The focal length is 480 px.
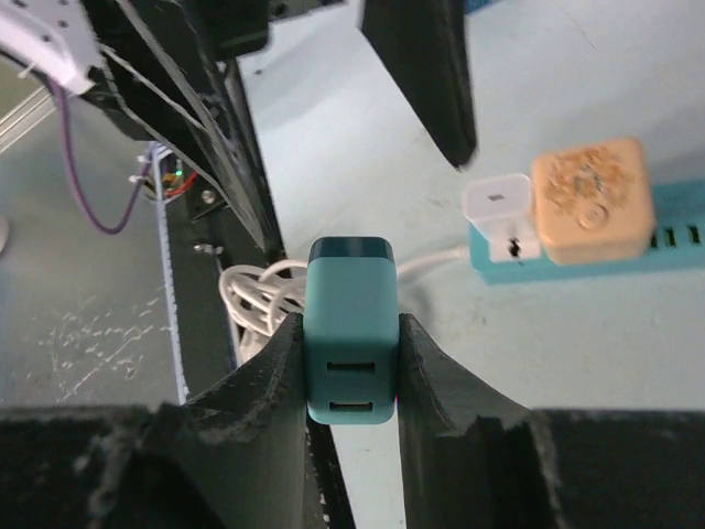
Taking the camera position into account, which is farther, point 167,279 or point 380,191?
point 167,279

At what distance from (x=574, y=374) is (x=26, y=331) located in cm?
63.1

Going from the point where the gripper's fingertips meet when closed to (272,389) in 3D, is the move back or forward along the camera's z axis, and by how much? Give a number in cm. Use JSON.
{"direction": "back", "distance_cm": 6.2}

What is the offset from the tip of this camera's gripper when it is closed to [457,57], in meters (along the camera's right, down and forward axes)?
(0.033, -0.084, 0.001)

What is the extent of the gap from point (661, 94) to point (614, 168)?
0.466 ft

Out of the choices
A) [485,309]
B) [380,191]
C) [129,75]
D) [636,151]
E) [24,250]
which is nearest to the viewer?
[129,75]

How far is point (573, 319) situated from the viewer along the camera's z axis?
0.322 m

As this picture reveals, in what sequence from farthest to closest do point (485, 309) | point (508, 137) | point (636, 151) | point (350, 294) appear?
point (508, 137) → point (485, 309) → point (636, 151) → point (350, 294)

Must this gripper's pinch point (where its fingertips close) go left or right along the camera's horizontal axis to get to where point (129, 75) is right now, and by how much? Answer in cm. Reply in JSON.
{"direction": "left", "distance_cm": 7.5}

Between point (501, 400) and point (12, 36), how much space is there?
1.537 ft

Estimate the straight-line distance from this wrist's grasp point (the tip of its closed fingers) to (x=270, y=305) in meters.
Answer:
0.232

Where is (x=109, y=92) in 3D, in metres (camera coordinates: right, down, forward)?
(-0.210, -0.149, 0.409)

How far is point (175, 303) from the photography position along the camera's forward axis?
49.2 cm

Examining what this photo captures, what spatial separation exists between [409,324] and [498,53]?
0.364 m

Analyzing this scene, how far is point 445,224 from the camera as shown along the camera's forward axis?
0.386 metres

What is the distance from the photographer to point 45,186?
27.15 inches

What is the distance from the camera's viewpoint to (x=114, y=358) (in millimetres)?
510

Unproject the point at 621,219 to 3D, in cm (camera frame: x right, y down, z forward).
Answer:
(14.0, -2.3, 24.4)

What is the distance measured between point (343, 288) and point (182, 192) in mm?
458

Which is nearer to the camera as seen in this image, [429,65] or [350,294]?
[350,294]

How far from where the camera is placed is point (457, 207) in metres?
0.385

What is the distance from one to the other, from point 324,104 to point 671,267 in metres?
0.342

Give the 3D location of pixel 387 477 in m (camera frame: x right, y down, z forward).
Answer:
(0.025, 0.157, 0.347)

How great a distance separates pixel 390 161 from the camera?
1.405 feet

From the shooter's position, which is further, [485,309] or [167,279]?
[167,279]

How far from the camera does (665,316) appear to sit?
0.297 meters

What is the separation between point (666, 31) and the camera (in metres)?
0.351
